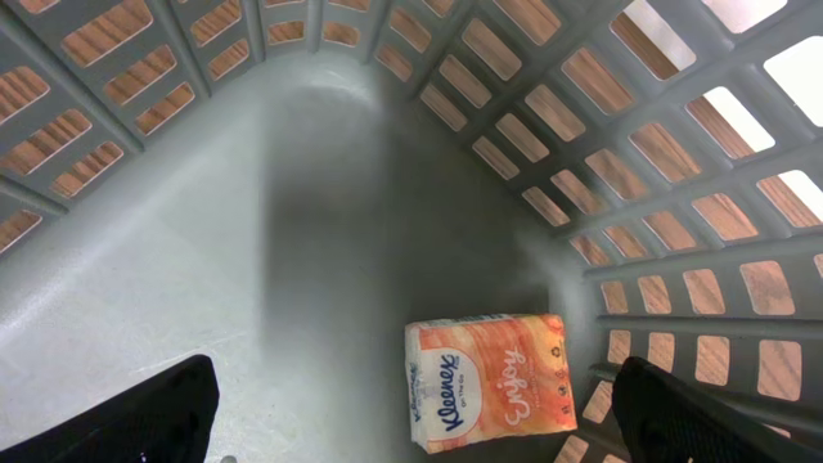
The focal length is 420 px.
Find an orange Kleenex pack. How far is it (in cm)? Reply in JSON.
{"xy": [490, 378], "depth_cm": 18.0}
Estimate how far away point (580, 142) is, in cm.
16.7
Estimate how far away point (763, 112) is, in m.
0.118
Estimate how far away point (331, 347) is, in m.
0.190
